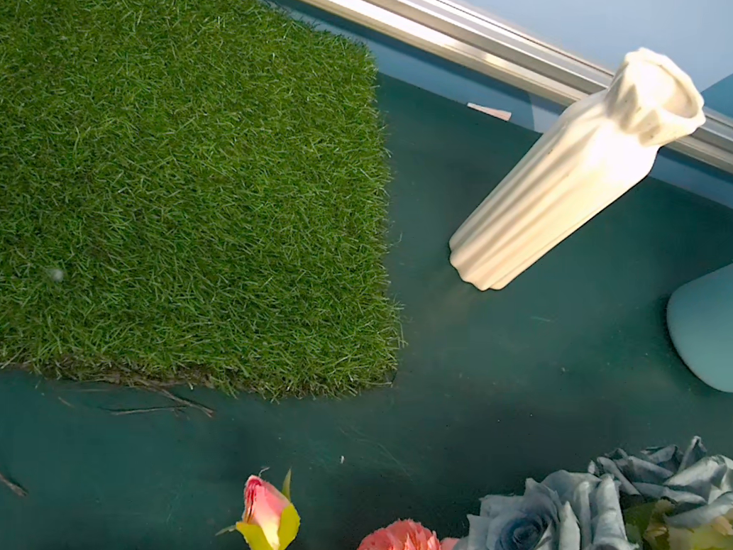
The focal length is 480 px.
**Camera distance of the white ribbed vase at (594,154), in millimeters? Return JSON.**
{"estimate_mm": 253}

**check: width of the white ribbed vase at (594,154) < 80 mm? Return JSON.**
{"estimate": true}

